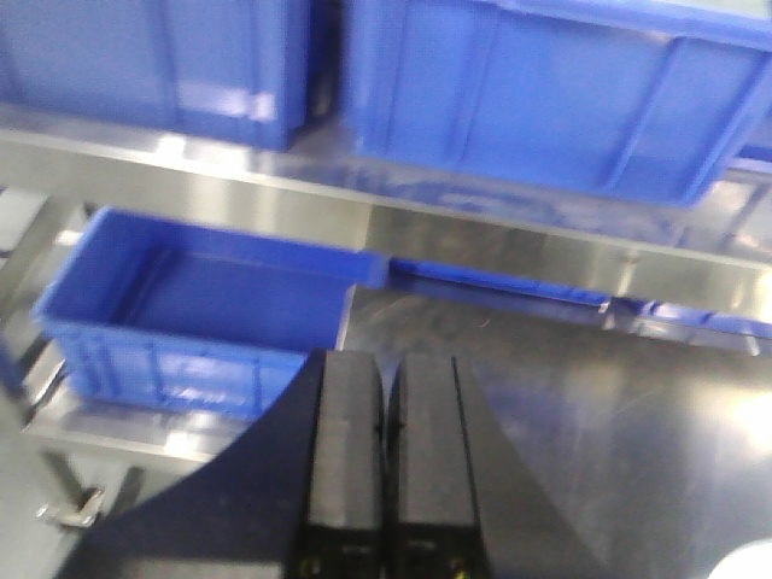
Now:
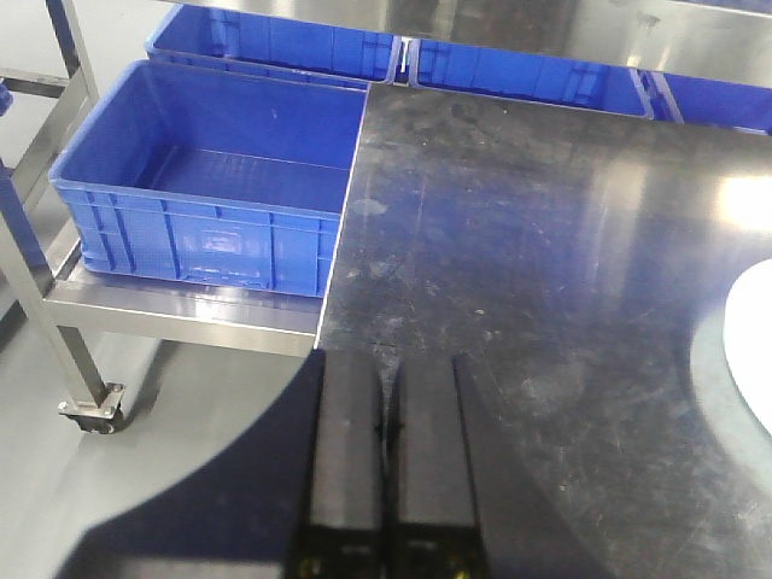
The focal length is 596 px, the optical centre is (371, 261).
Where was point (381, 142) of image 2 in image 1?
hidden
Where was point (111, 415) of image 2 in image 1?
[90, 518]
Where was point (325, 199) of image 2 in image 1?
[313, 310]
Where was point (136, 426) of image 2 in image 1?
hidden
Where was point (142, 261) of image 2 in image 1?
[125, 387]
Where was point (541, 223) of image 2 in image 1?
hidden
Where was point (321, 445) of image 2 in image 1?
on the gripper
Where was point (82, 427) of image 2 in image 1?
[59, 531]
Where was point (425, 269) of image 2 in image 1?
hidden
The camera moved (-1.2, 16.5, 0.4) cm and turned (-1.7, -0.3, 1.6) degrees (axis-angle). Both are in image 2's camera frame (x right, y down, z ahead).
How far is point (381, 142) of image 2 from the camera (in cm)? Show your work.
Match in image 1: hidden, so can't triangulate
Depth by eye ≈ 47.3 cm
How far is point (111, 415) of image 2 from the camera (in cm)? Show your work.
Match in image 1: (90, 518)
Lens distortion: small
Corrected for the turn = (90, 518) rotated by (1.7, 0.3, -1.6) degrees = (104, 504)
Shift in y = 504 − 415 = 89 px
Pixels from centre = 504 − 261 = 243 px
Depth = (focal length × move down − pixels from centre × move ahead) ÷ shift = (596 × 16.5 − 243 × 0.4) ÷ 89 = (9834 − 97.2) ÷ 89 = 9736.8 ÷ 89 = 109.4 cm
